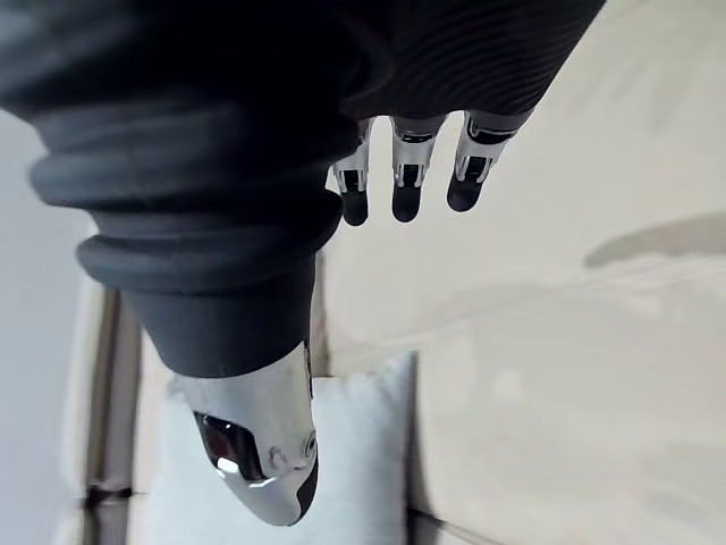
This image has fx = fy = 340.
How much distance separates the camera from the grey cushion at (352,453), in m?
Around 0.405 metres.
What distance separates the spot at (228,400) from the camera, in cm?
Around 7.2 centimetres.
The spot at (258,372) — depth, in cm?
Around 7.0 centimetres.
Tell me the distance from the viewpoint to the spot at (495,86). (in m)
Around 0.075 metres.
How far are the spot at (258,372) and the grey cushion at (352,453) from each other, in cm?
Around 38.1 centimetres.
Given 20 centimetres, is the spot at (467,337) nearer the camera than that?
Nope.
